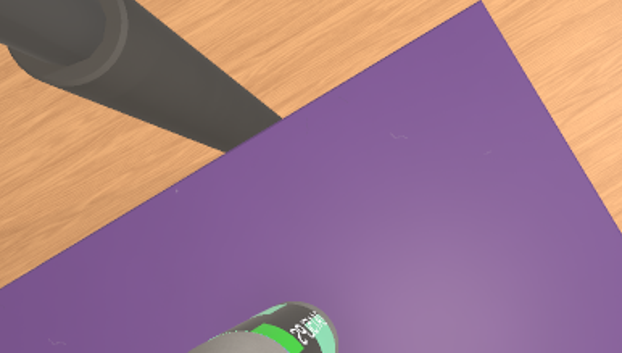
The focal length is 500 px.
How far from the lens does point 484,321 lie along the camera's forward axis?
1.147 ft

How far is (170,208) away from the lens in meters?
0.41

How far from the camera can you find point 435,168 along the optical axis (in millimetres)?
370

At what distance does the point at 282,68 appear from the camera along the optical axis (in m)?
1.05

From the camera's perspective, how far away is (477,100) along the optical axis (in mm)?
368

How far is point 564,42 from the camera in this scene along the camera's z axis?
931 millimetres

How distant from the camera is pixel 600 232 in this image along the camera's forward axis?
1.104 feet

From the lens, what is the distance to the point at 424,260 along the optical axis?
36.5 cm
